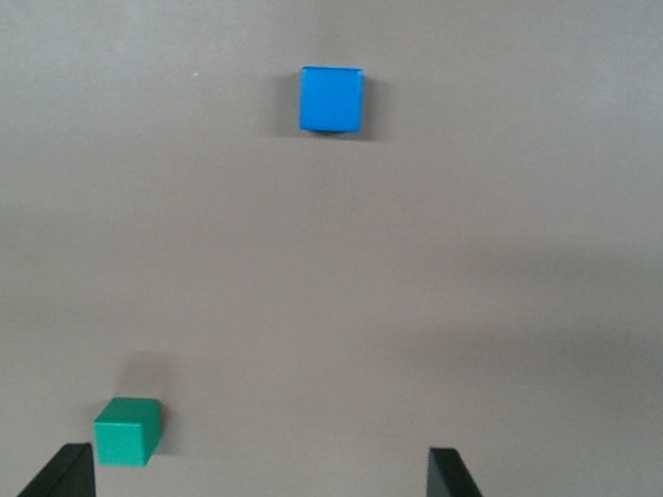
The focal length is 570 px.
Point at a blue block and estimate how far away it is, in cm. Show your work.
Position in the image: (332, 90)
Edge pixels: (330, 132), (332, 67)
Span in the image = sqrt((332 - 330)^2 + (132 - 67)^2) = 65 px
Actual span: about 5.1 cm
Depth = focal length * actual span / span in the image = 570 * 5.1 / 65 = 44.7 cm
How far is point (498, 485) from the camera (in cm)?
58.5
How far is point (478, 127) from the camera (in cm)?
50.5
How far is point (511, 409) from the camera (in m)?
0.565
